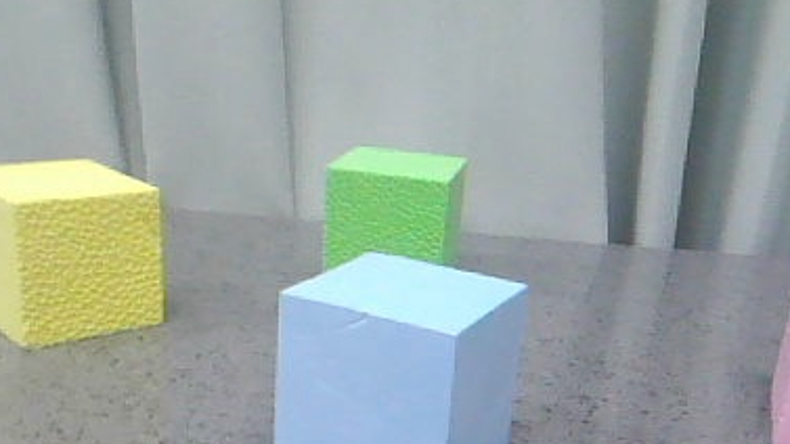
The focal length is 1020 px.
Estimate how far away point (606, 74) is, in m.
0.619
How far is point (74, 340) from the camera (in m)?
0.419
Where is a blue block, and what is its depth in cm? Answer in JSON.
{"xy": [399, 348], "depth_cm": 30.0}
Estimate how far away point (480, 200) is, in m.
0.635
